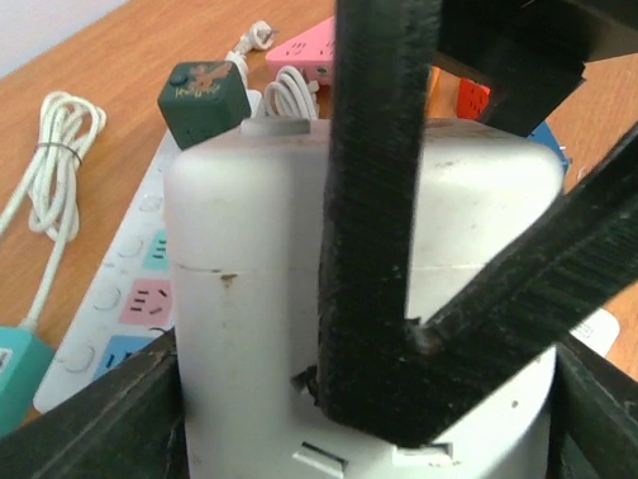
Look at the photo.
1. Exercise: find the lateral displacement from the fingertips to the teal power strip. Report lengths in cm.
Left 23.1 centimetres
2. Range to the teal power strip (cm)?
About 31.2 centimetres
3. vertical offset of the teal power strip from the tool axis in the gripper's frame (cm)?
Down 17.1 centimetres
